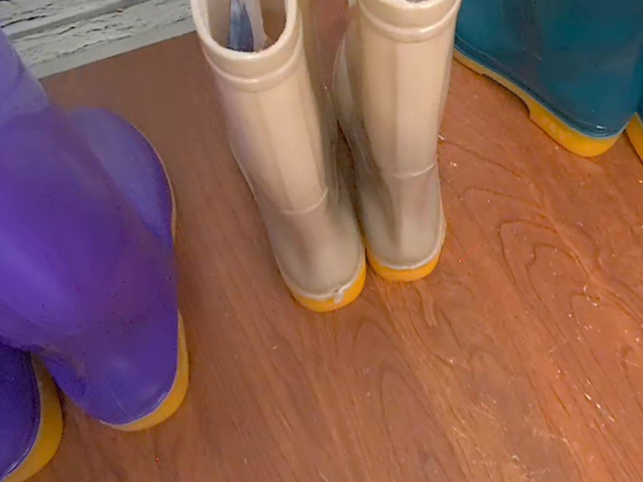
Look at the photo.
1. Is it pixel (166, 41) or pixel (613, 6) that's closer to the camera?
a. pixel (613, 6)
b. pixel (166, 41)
a
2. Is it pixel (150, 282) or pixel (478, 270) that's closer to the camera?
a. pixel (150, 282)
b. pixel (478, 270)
a
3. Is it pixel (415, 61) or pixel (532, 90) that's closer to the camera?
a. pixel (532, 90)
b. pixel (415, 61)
b
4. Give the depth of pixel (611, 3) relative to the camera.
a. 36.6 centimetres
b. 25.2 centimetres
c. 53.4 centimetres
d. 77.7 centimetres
a
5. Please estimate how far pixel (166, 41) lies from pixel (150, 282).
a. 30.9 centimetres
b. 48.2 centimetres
a
